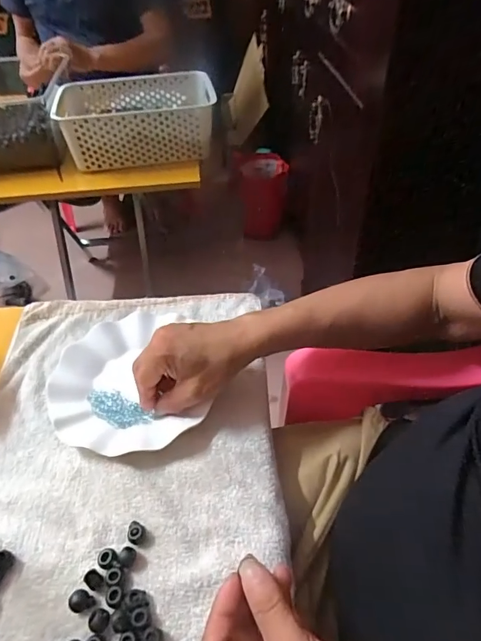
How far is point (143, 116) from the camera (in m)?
0.85
